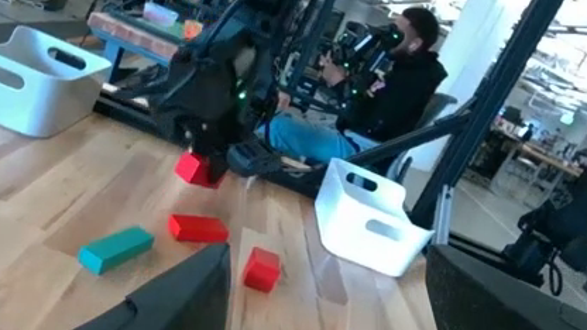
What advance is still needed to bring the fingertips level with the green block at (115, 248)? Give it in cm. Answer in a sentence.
Moving straight along its axis, the tool tip reaches the level of the green block at (115, 248) after 26 centimeters.

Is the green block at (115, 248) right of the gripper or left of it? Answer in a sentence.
In this image, the green block at (115, 248) sits on the gripper's left.

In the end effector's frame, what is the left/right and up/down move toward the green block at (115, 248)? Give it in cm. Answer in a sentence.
It's 17 centimeters to the left and 13 centimeters down in the gripper's frame.

